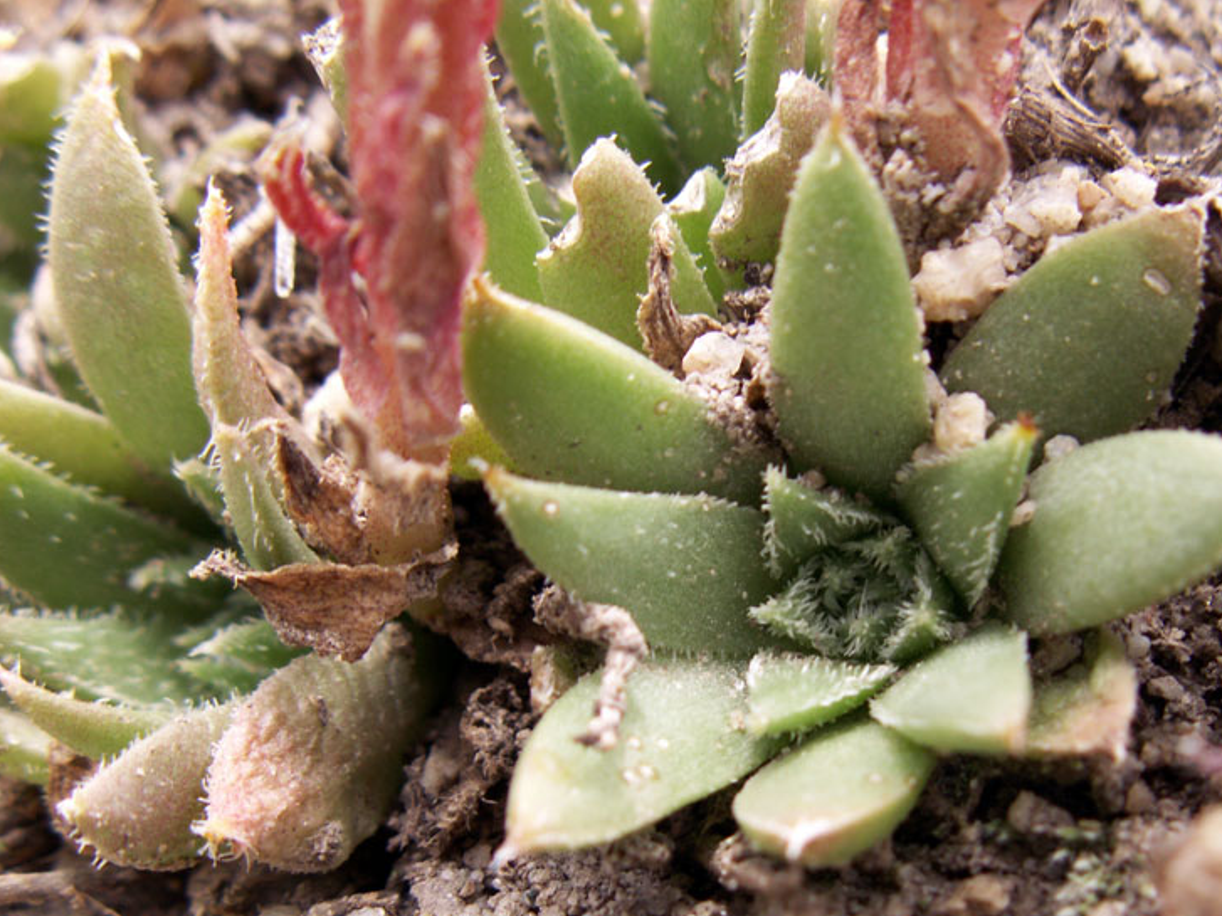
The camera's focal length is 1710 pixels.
> Does the gap between the lens and the succulent plant at pixel 834,498 exceed 2in? True or false?
True
> How far into the scene is the pointed leaf tip at pixel 120,283, counting from the camera (inches)? No need to be exact.
3
> What's the z-distance of the dried brown leaf at pixel 335,597 from the camera (inches)? No need to be exact.
3
> Please tell me the depth of pixel 893,147 as seen from the camera. [inches] No need to be exact.
3
> For this image, determine the depth of pixel 679,883. [inches] No need to be exact.
3
> What depth does the camera see pixel 886,506 at (inches)? No need to be exact.
3
> Can you tell how far pixel 123,370 is from the camera (inches)? No need to be exact.
3
